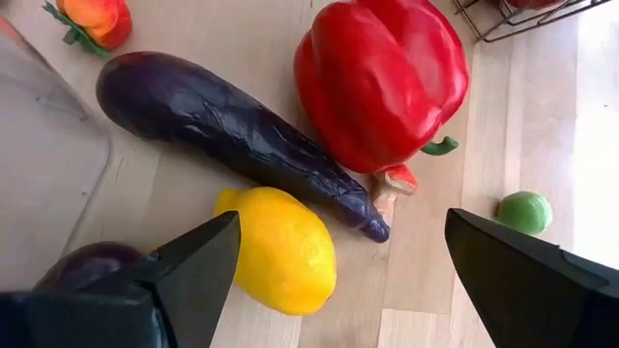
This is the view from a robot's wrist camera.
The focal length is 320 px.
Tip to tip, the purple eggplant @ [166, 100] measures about 138 mm.
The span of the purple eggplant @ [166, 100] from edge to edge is 35 mm.
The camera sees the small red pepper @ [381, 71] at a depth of 131 mm.
